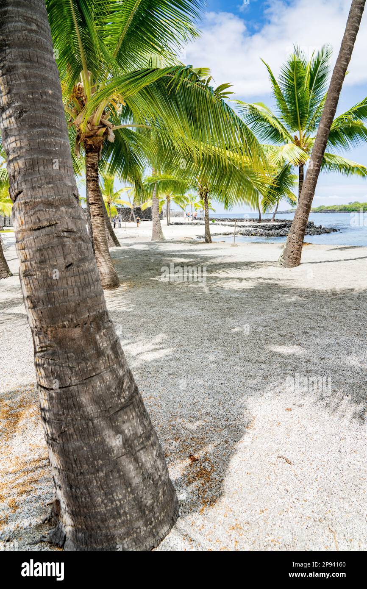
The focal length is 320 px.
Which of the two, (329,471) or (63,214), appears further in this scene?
(329,471)

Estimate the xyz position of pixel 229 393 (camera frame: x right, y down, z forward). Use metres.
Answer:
(0.49, 1.05, 3.38)

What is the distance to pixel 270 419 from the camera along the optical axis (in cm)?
292

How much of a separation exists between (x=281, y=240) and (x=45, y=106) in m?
25.0

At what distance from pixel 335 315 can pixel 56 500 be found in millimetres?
5292

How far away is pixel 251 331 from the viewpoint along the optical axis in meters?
5.10

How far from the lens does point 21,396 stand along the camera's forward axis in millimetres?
3490

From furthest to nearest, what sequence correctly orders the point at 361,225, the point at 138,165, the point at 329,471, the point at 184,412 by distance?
the point at 361,225 → the point at 138,165 → the point at 184,412 → the point at 329,471

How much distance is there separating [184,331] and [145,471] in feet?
11.4

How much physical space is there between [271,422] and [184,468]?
942 millimetres

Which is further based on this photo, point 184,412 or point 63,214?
point 184,412

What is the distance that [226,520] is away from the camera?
76.1 inches

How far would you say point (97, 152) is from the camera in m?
7.43

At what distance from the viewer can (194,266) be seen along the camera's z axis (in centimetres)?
1156

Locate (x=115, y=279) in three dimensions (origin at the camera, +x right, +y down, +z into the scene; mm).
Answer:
(-1798, -389, 8469)

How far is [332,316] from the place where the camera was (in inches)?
225

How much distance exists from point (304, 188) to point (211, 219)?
43.4 metres

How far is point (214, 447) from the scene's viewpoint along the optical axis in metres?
2.57

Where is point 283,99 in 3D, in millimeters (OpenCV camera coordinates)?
(4403, -8556, 13984)

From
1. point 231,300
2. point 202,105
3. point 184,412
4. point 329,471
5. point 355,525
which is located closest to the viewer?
point 355,525

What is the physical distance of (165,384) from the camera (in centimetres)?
365

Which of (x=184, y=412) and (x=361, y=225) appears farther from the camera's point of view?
(x=361, y=225)

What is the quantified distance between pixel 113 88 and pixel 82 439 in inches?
181
